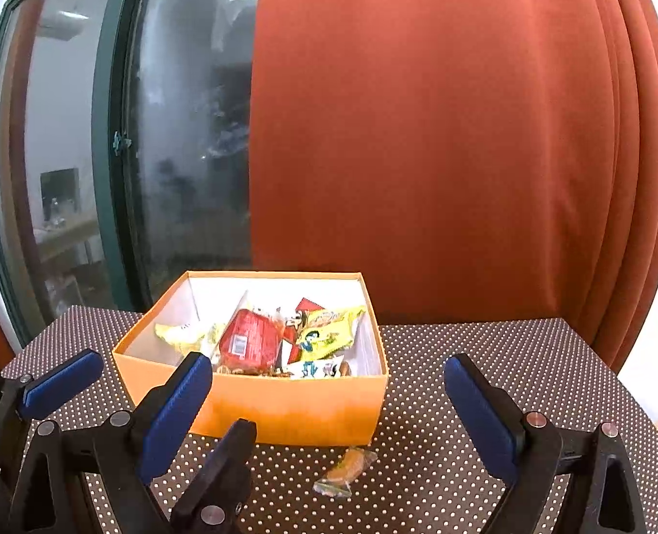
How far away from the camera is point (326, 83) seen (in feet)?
1.16

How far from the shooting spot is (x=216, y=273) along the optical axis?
0.41 m

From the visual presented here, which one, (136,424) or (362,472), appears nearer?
(136,424)

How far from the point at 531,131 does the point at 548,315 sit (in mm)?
358

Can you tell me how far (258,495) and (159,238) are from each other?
56.5 centimetres

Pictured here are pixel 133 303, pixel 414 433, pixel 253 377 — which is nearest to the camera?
pixel 253 377

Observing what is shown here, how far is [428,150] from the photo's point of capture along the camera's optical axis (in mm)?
386

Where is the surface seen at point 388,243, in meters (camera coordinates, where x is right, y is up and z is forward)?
(0.087, 0.035, 0.432)

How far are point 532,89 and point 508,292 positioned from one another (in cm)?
35.7

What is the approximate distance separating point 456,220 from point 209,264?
0.49 m

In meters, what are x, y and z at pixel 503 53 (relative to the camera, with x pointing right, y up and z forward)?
(0.270, 0.338, 0.318)

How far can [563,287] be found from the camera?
0.46 meters

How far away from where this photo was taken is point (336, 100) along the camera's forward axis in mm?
362

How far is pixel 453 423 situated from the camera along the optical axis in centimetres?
28.4

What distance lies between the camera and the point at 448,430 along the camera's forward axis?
0.901ft

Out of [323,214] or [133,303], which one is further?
[133,303]

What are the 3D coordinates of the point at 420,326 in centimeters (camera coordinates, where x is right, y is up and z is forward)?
(15.1, -9.8, 47.1)

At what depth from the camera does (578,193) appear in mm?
380

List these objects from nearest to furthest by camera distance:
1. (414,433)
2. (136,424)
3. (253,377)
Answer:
(136,424) < (253,377) < (414,433)

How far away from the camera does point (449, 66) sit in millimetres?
338

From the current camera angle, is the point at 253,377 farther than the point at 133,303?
No

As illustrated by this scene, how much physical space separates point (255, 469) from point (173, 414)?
8.53 inches
